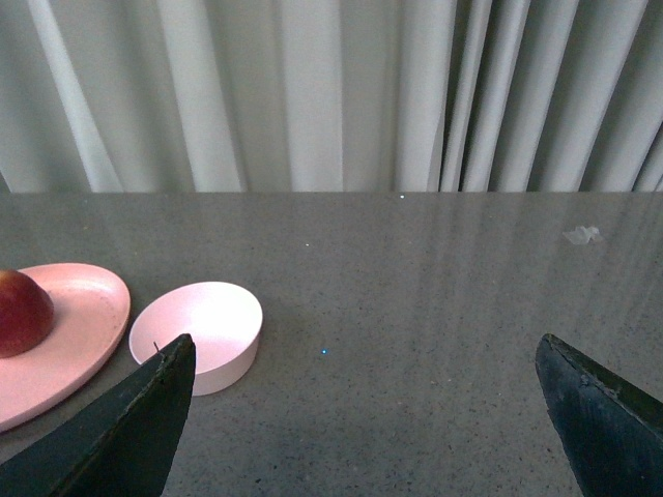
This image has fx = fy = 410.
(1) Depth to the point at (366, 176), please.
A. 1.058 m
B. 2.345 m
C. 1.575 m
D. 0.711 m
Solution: D.
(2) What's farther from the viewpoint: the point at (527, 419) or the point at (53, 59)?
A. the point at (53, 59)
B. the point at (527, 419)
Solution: A.
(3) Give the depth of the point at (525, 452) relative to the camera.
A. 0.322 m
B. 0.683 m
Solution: A.
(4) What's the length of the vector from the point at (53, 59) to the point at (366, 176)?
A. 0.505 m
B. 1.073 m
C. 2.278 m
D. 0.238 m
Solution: A.
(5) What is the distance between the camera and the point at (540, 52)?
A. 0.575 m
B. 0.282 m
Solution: A.
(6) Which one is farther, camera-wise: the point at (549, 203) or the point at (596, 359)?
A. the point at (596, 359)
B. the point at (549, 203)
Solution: B.
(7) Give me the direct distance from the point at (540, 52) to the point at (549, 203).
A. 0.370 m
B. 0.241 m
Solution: B.
